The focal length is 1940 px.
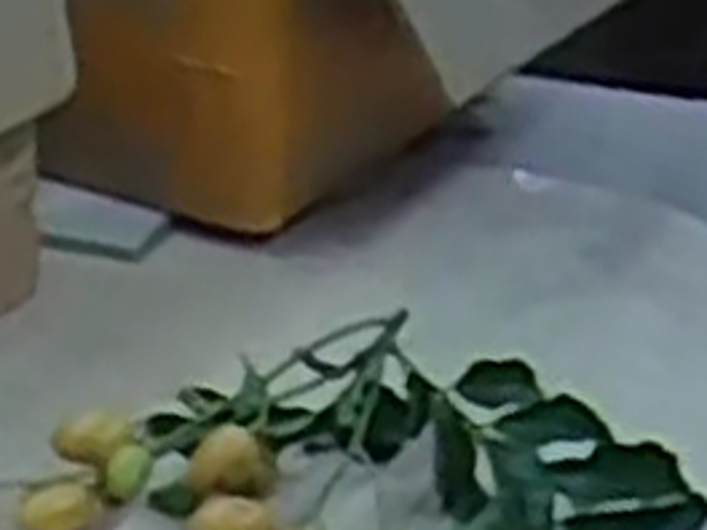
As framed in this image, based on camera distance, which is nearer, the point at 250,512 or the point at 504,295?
the point at 250,512

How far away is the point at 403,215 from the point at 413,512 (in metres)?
0.244

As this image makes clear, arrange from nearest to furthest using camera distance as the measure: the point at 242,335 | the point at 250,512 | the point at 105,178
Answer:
the point at 250,512
the point at 242,335
the point at 105,178

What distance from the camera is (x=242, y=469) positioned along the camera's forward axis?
713 millimetres

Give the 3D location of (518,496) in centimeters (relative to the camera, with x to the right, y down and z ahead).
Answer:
(5.8, 8.2, 68.9)

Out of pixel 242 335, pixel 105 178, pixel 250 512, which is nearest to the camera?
pixel 250 512

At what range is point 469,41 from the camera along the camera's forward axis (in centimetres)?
107.1

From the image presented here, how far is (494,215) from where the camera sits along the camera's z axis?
3.235 ft

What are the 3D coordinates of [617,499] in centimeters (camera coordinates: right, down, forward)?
(9.5, 8.5, 71.3)

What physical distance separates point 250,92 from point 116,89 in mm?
65

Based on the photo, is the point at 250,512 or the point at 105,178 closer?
the point at 250,512

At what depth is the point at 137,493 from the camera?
71.3cm

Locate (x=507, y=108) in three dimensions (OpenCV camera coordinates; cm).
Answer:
(8.8, -9.0, 111.9)

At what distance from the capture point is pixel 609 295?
0.906 m

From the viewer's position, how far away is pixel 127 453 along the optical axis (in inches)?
27.99

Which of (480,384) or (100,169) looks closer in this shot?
(480,384)

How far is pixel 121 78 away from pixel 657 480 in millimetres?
327

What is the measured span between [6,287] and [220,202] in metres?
0.117

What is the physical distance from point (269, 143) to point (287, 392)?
230 millimetres

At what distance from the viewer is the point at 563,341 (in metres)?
0.875

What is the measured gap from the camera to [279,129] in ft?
3.096

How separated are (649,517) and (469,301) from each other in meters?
0.214

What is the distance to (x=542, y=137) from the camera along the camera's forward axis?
1.092 metres
